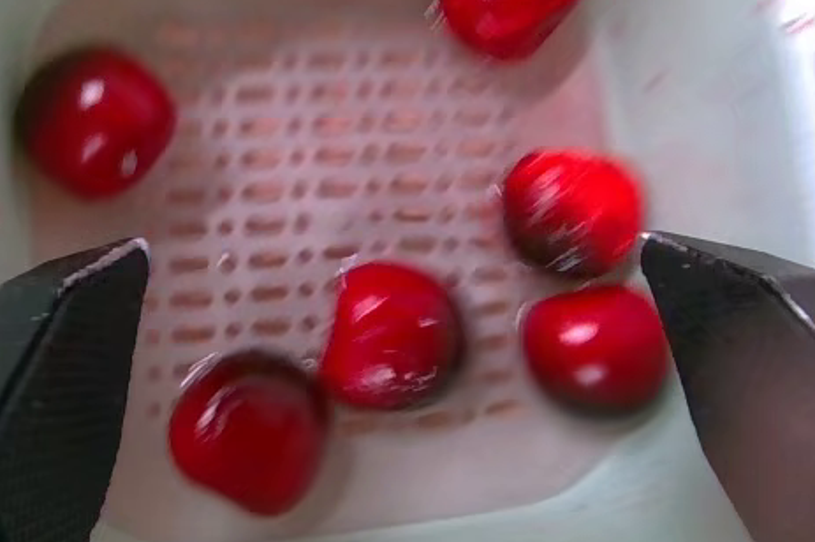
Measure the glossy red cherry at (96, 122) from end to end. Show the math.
Actual size ~ 2.9 cm
Edge pixels: (42, 68), (145, 171)
Size in the image = sqrt((145 - 42)**2 + (171 - 68)**2) = 146 px
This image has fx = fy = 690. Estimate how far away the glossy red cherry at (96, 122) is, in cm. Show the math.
Distance = focal length * actual size / size in the image = 690 * 2.9 / 146 = 13.7 cm
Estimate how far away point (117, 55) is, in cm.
14.4
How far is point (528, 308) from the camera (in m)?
0.154
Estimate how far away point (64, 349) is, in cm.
6.9
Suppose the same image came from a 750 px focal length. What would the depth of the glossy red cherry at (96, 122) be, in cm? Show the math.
Distance = focal length * actual size / size in the image = 750 * 2.9 / 146 = 14.9 cm
